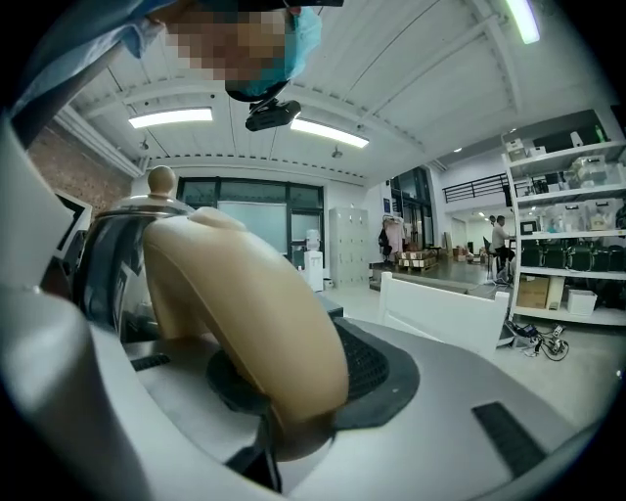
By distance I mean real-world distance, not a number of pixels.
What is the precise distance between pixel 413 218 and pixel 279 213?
187.94 inches

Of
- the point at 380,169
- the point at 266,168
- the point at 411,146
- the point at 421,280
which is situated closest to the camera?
the point at 411,146

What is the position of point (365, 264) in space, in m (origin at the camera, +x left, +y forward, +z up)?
(-1.163, 3.311, -0.442)

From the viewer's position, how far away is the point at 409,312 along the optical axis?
0.355 metres

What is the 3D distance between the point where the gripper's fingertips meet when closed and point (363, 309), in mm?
2242

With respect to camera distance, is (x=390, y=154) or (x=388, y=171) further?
(x=388, y=171)

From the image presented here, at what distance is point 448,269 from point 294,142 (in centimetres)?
448.4

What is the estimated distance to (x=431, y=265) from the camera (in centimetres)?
313.8

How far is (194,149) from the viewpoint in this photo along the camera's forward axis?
6.845 ft

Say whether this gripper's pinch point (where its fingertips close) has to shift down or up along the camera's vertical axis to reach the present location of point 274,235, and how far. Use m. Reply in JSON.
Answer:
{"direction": "up", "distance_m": 0.297}

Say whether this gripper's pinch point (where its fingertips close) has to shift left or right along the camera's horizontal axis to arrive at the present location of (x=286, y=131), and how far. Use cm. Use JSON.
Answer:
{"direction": "left", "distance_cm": 47.8}

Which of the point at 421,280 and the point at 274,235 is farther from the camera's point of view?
the point at 274,235

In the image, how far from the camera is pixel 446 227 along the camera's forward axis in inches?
206.95

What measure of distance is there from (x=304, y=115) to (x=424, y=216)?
5.895m

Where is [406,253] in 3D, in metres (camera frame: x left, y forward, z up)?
(-2.208, 3.249, -0.202)

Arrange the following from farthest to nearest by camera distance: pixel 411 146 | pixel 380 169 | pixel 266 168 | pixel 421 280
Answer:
pixel 380 169 > pixel 266 168 > pixel 421 280 > pixel 411 146

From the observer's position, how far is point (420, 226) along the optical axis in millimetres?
5063

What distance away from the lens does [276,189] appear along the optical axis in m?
3.461

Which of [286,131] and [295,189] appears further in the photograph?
[295,189]

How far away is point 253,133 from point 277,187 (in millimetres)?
1493

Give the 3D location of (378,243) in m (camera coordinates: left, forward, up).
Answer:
(-1.790, 4.021, 0.070)

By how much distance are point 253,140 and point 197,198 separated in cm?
183.4

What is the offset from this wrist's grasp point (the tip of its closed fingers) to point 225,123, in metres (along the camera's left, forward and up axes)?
(1.381, 1.588, 1.942)

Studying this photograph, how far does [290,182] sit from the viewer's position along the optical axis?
3567 millimetres

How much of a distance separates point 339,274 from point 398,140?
2.726m

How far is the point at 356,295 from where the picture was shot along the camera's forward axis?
2.633 meters

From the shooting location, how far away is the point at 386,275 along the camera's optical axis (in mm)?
454
